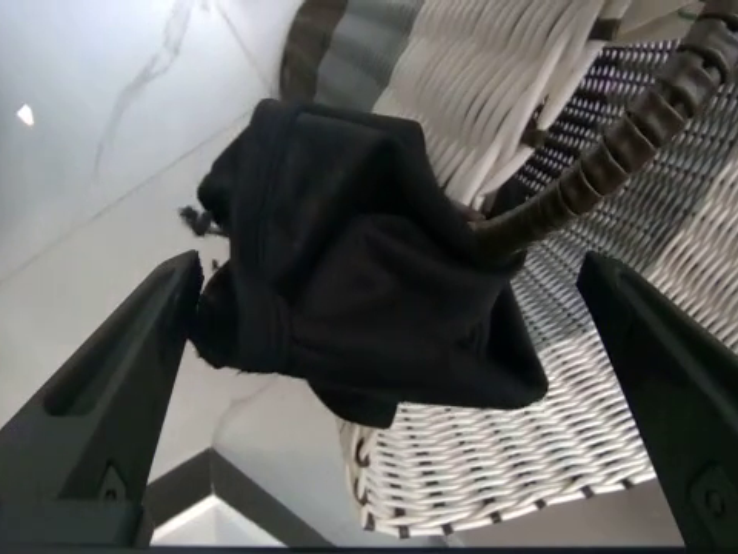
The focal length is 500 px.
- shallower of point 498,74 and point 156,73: point 498,74
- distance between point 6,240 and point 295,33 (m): 0.413
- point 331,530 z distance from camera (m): 1.075
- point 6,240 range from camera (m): 0.564
